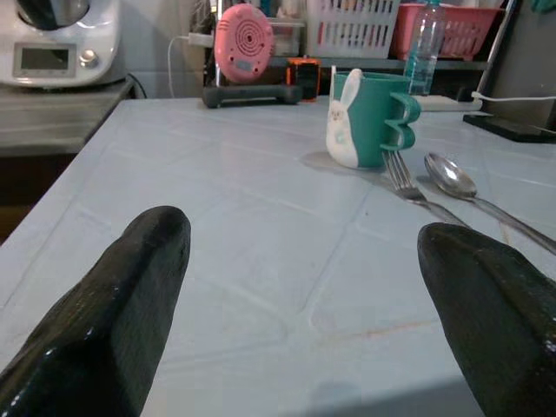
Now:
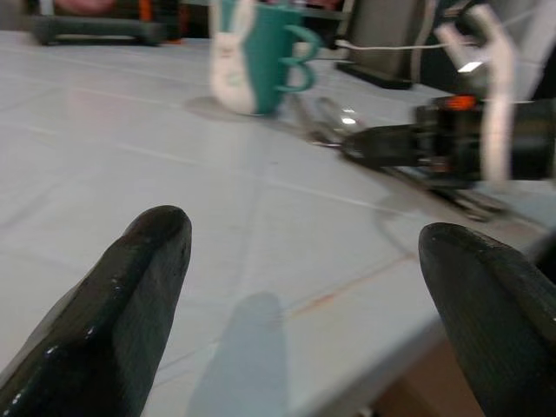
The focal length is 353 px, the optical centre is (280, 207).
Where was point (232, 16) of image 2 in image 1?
[343, 87]
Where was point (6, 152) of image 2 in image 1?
[171, 190]
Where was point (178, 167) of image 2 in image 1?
[282, 210]
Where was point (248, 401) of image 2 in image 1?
[281, 387]
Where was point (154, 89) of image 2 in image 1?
[282, 143]
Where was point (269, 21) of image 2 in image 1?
[375, 89]
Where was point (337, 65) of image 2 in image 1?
[466, 118]
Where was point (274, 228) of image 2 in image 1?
[346, 267]
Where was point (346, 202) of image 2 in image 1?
hidden
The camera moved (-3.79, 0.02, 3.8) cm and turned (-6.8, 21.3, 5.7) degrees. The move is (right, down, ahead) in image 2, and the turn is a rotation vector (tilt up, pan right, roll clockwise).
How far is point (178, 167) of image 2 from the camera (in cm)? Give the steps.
Match in image 1: (282, 210)
Lens distortion: small
With the camera's turn undone = (282, 210) rotated by (6.8, -21.3, -5.7) degrees = (142, 173)
Disparity in x = 142 - 178 = -36 px
Pixels from centre = 142 - 280 = -138 px
Depth = (focal length × move right - pixels from centre × move ahead) / disparity = (353 × (-3.79) - (-138) × 3.8) / (-36) = (-1337.87 - (-524.4)) / (-36) = -813.47 / (-36) = 22.6 cm
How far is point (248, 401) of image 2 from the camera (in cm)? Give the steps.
Match in image 1: (281, 387)
Lens distortion: small
With the camera's turn undone = (281, 387) rotated by (6.8, -21.3, -5.7) degrees = (164, 351)
Disparity in x = 164 - 248 = -84 px
Pixels from centre = 164 - 280 = -116 px
Depth = (focal length × move right - pixels from centre × move ahead) / disparity = (353 × (-3.79) - (-116) × 3.8) / (-84) = (-1337.87 - (-440.8)) / (-84) = -897.07 / (-84) = 10.7 cm
